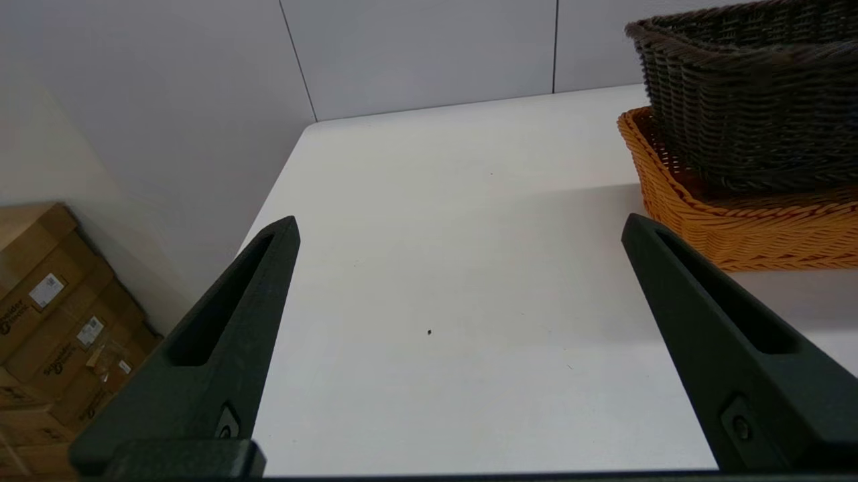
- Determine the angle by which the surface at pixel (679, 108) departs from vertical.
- 20°
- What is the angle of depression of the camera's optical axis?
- 40°
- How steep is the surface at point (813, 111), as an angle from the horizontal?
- 81°
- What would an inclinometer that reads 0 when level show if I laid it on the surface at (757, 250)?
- 68°
